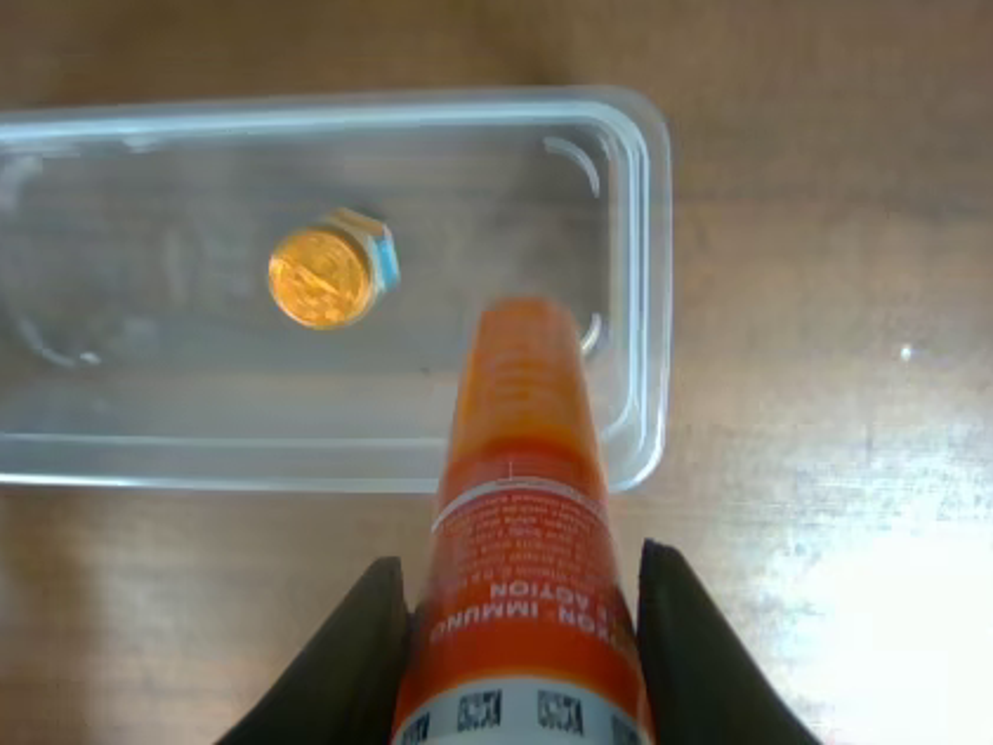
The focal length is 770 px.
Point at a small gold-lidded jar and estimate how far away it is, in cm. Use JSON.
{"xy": [336, 272], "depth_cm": 29.8}
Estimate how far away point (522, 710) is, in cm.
6.8
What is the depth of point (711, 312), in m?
0.344
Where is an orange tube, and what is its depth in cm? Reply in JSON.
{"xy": [524, 673], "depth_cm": 7.1}
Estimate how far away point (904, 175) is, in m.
0.320
